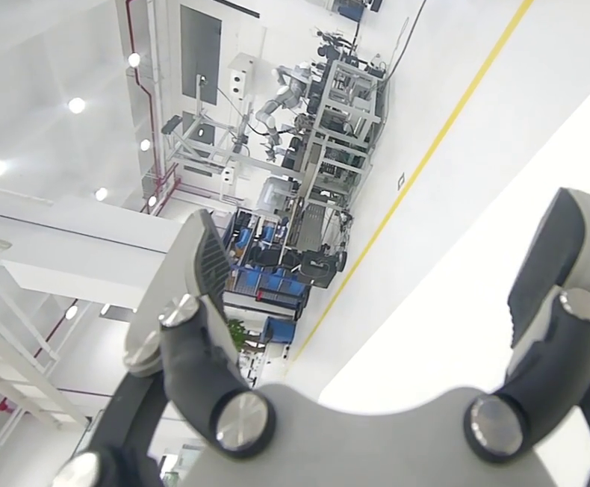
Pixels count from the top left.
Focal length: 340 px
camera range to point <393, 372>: 18 inches
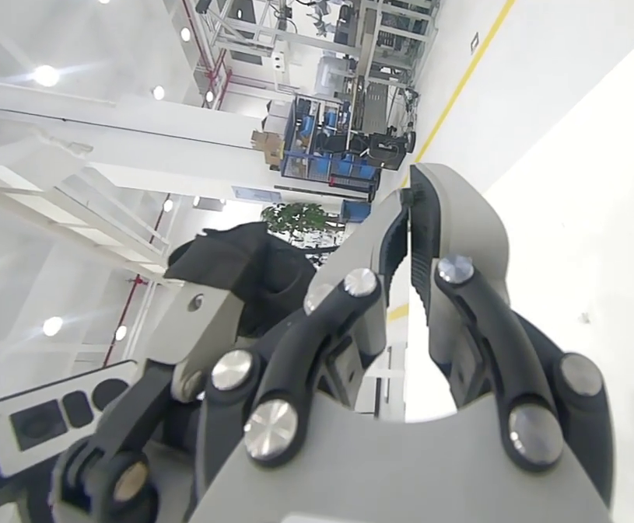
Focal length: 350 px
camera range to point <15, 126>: 237 inches
